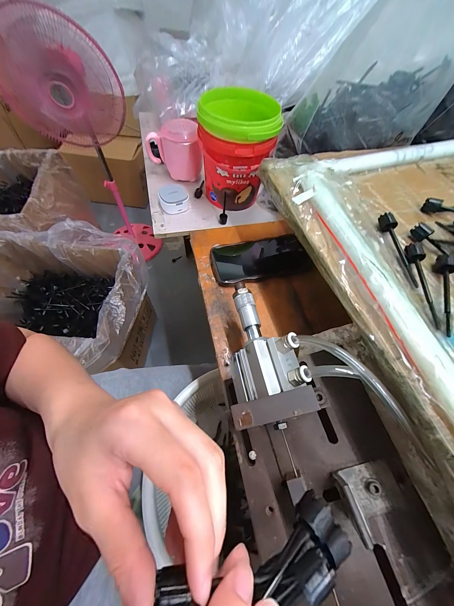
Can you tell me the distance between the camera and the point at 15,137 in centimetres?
115.4

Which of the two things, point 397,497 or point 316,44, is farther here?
point 316,44

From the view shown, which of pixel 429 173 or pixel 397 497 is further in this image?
pixel 429 173

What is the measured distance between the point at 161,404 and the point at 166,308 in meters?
1.210

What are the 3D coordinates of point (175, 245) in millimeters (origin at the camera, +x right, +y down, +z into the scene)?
(-307, -345, 1358)

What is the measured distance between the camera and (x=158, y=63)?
0.482 metres

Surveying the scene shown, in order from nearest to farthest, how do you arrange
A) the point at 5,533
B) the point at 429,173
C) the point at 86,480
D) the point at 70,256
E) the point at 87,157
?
the point at 86,480 → the point at 5,533 → the point at 429,173 → the point at 70,256 → the point at 87,157

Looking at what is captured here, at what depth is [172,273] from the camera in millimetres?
1289

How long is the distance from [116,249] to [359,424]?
76.5 centimetres

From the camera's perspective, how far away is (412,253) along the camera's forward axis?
0.715ft

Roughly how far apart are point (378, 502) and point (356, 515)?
0.052 m

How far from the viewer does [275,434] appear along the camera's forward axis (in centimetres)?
23.6

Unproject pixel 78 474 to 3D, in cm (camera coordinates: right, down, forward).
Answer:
(-7.9, 9.1, 12.1)

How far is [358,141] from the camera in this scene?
0.352m

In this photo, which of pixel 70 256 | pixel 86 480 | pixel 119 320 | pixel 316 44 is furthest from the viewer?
pixel 70 256

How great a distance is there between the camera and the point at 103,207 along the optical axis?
4.899ft

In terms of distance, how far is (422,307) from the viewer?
202 mm

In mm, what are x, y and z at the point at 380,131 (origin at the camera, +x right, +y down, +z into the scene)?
(228, -256, 338)

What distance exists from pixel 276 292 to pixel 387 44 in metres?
0.439

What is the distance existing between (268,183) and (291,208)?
61 mm

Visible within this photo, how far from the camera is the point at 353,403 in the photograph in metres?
0.239

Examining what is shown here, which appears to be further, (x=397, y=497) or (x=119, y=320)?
(x=119, y=320)

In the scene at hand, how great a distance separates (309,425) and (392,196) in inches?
11.35
